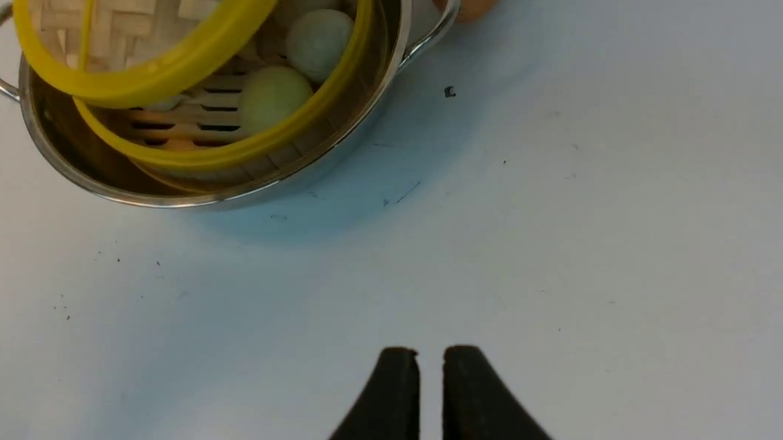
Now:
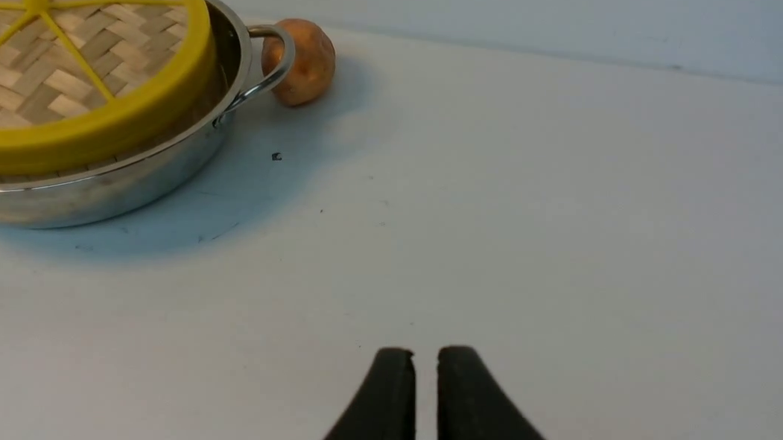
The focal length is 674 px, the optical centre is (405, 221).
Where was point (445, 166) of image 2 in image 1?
[641, 89]
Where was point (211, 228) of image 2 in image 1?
[394, 188]
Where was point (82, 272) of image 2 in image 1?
[281, 247]
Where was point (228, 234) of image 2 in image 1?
[411, 195]
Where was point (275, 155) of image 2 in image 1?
[447, 91]
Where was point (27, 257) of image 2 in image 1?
[229, 232]
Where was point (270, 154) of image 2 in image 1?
[443, 89]
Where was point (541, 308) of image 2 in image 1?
[760, 276]
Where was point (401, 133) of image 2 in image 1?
[587, 45]
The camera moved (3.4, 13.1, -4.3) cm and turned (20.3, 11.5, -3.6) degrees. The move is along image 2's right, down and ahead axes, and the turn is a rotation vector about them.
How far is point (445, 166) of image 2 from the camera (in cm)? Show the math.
In image 1: (641, 89)
Lens distortion: small
Corrected for the turn = (641, 89) rotated by (-20.3, -11.5, 3.6) degrees = (496, 342)
Shift in y = 342 - 166 = 176 px
Pixels from centre = 342 - 221 = 121 px
Depth = (focal length · move down - pixels from centre · move ahead) / shift = (674 · 13.1 - 121 · (-4.3)) / 176 = (8829.4 - (-520.3)) / 176 = 9349.7 / 176 = 53.1 cm
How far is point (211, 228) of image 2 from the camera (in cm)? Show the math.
In image 1: (394, 188)
Lens distortion: small
Corrected for the turn = (394, 188) rotated by (-20.3, -11.5, 3.6) degrees = (245, 431)
Shift in y = 431 - 228 = 203 px
Pixels from centre = 431 - 221 = 210 px
Depth = (focal length · move down - pixels from centre · move ahead) / shift = (674 · 13.1 - 210 · (-4.3)) / 203 = (8829.4 - (-903)) / 203 = 9732.4 / 203 = 47.9 cm
